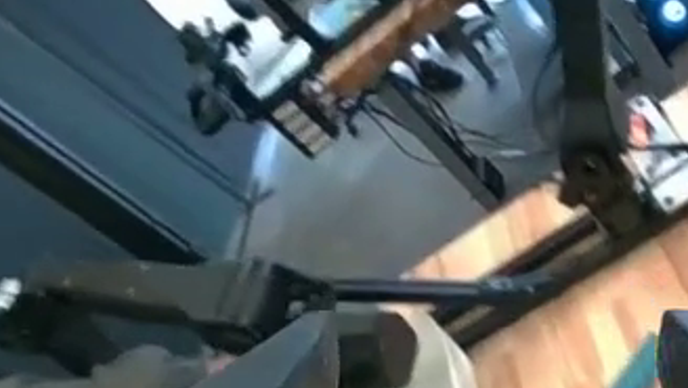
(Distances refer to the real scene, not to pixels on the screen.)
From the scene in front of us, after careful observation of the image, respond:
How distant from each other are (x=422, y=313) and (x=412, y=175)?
2.133m

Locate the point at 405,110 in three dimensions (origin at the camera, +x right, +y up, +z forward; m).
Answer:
(0.165, 0.216, 1.772)

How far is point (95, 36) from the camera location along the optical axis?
3727 millimetres

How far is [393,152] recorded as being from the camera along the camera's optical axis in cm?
314.3

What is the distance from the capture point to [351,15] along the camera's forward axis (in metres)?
1.782

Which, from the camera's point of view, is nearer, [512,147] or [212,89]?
[212,89]

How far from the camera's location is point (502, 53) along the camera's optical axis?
9.543 feet

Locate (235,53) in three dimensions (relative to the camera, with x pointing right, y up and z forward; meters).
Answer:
(-0.291, 0.391, 1.998)

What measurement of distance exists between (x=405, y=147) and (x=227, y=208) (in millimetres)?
1242

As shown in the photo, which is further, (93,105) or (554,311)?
(93,105)

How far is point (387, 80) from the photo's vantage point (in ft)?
5.674

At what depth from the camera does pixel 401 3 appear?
1.671 meters

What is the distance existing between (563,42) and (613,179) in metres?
0.153

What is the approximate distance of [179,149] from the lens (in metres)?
3.817

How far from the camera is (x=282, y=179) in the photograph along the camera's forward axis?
3.942m

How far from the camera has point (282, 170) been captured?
4041 millimetres

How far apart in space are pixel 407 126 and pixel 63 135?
2.183 metres

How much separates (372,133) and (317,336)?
3379 mm

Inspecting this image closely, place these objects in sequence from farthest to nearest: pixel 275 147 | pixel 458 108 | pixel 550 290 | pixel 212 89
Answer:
pixel 275 147, pixel 458 108, pixel 212 89, pixel 550 290

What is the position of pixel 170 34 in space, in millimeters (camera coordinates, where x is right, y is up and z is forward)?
(-937, 880, 4023)

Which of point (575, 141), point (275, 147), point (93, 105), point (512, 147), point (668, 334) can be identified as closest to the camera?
point (668, 334)

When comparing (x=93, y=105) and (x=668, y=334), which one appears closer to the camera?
(x=668, y=334)

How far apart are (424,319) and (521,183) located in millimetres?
1285
